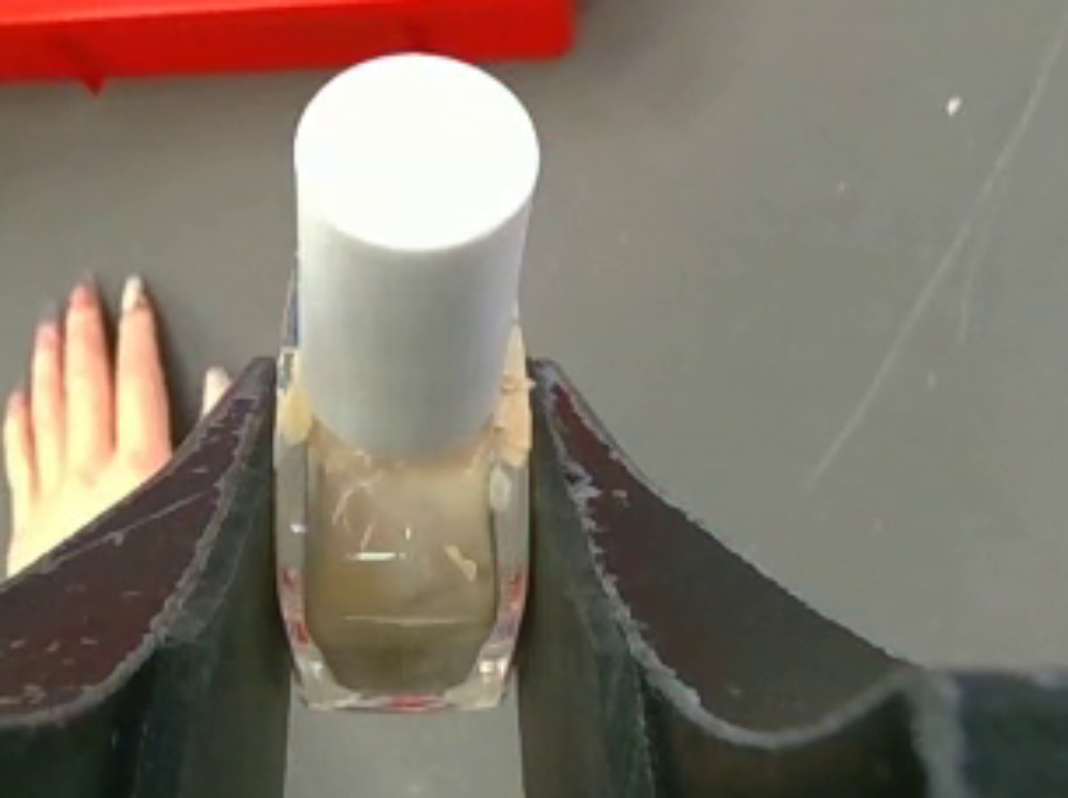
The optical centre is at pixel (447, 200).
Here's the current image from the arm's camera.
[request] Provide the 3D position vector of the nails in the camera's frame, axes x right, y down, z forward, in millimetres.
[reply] -124, 37, 539
